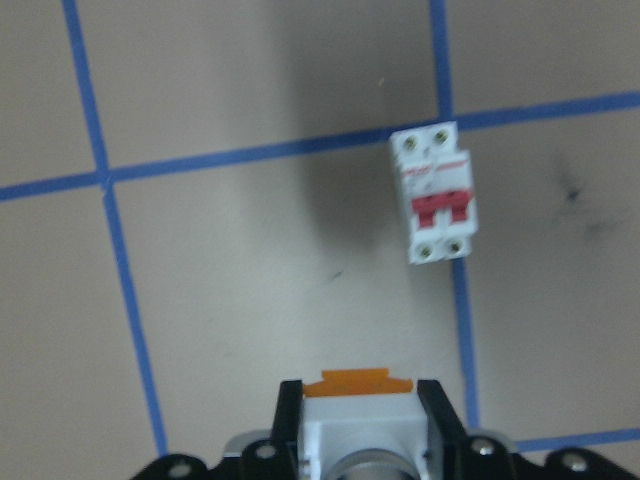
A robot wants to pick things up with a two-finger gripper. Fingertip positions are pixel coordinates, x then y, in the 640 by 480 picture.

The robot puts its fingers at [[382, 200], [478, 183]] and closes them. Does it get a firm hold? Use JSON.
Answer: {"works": true}

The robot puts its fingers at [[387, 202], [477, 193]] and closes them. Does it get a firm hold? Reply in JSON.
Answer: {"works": true}

